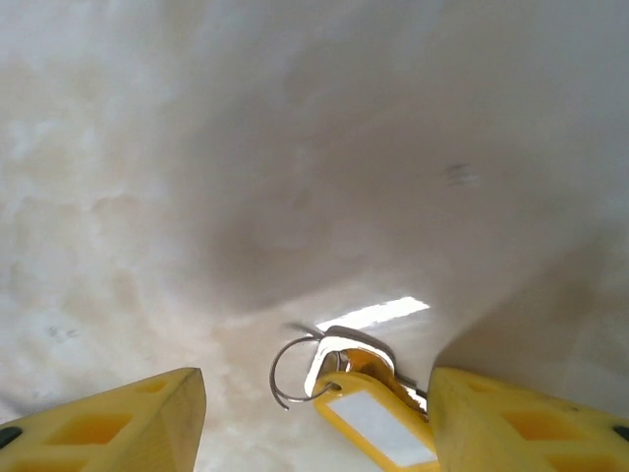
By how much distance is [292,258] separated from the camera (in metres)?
0.093

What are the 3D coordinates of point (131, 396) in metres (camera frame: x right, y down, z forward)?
(-0.036, 0.031, 0.075)

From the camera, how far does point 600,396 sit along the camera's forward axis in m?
0.079

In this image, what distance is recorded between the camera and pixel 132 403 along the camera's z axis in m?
0.073

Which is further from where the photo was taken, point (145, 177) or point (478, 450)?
point (145, 177)

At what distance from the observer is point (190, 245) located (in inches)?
4.09

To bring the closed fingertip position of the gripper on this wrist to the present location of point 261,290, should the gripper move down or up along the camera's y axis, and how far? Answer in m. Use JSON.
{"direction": "up", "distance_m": 0.022}

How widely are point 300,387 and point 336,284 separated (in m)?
0.038

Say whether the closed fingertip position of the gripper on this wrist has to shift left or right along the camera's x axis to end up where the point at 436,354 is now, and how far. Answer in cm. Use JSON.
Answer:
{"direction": "right", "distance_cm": 2.8}

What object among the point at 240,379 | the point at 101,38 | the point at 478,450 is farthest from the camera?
the point at 240,379

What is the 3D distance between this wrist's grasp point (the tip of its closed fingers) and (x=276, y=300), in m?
0.023

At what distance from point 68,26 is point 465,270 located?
0.346 ft

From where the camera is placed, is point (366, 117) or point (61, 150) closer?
point (366, 117)

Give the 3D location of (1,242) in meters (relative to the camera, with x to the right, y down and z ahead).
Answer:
(-0.112, 0.001, 0.137)

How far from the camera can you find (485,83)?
2.54 inches

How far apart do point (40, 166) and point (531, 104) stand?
0.416 ft

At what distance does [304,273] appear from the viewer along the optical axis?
0.094 metres

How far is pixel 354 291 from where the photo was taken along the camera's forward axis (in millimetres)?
91

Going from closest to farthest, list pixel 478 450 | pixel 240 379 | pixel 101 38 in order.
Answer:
1. pixel 478 450
2. pixel 101 38
3. pixel 240 379

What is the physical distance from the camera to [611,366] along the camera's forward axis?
7.6 centimetres

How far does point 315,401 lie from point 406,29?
0.091 metres

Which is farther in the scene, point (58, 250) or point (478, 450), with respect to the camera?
point (58, 250)

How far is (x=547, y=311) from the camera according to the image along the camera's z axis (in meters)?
0.076

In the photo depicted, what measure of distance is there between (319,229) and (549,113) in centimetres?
4.8

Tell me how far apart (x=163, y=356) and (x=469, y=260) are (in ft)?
0.336

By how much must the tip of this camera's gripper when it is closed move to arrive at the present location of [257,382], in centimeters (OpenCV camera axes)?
(-1.8, 0.8, 2.4)

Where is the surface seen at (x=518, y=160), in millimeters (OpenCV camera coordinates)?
(36, -14, 67)
